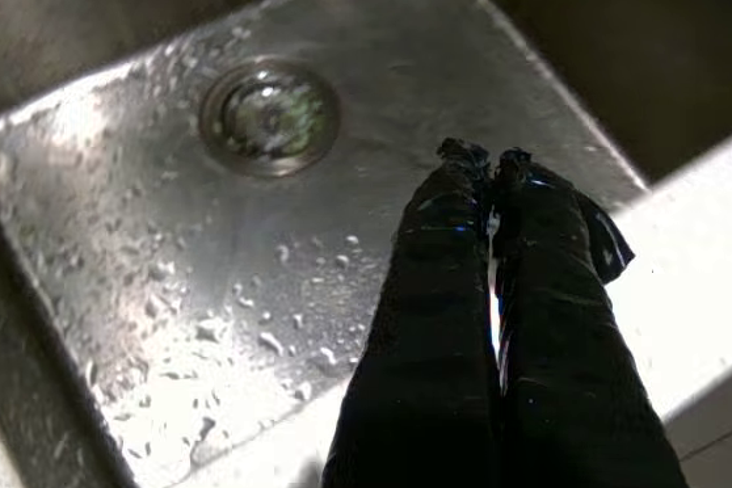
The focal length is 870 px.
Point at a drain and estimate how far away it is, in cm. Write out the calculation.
Location: (269, 105)
Endpoints: (202, 103), (335, 133)
Apparent size = √((335 - 202)² + (133 - 103)²) = 136 px
Physical size ≈ 11.3 cm
Depth = focal length · physical size / apparent size = 870 · 11.3 / 136 = 72.3 cm
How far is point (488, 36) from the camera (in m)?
0.769
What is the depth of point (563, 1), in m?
0.704
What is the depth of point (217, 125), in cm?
71.0
